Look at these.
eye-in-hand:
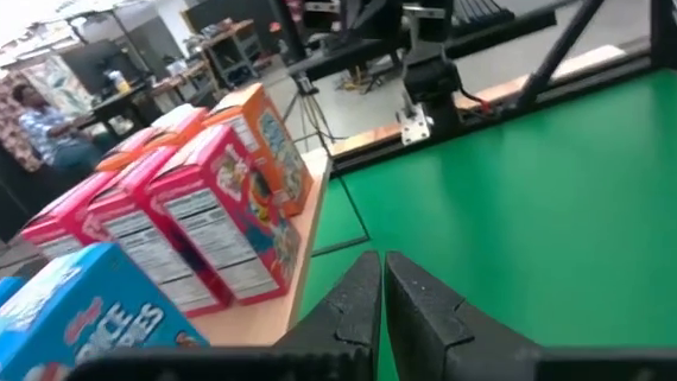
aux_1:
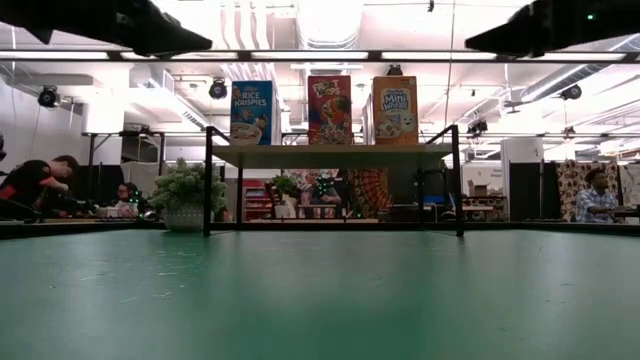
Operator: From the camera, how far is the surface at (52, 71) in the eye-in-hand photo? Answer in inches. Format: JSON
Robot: {"result_in": 167.6}
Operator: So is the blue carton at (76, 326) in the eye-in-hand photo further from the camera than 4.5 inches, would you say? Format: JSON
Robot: {"result": true}
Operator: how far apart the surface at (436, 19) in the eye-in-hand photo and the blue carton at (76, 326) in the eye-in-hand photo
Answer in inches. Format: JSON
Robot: {"result_in": 17.2}
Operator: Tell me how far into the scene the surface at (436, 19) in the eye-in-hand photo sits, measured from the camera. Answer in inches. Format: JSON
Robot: {"result_in": 17.3}
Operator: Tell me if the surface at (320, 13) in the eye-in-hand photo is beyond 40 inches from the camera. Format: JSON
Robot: {"result": false}
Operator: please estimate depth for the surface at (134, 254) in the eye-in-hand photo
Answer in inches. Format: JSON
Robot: {"result_in": 11.2}
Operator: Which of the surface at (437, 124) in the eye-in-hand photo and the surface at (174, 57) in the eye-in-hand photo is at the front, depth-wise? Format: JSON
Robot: {"result": "surface at (437, 124) in the eye-in-hand photo"}
